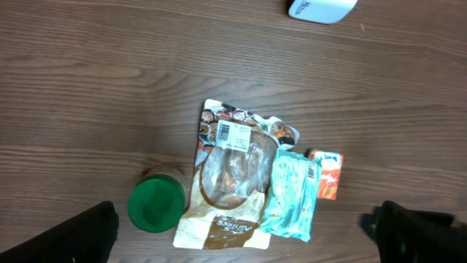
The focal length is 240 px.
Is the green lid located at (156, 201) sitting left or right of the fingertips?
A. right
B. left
B.
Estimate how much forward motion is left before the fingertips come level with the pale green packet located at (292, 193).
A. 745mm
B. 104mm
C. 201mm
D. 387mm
C.
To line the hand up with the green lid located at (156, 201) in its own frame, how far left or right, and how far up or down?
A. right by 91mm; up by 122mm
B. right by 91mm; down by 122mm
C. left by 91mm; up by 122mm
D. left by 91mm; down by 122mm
D.
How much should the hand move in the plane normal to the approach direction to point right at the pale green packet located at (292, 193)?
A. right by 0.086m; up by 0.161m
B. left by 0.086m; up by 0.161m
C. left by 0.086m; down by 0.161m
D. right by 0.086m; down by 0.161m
D.
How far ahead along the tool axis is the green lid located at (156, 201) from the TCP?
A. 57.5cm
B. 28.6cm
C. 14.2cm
C.
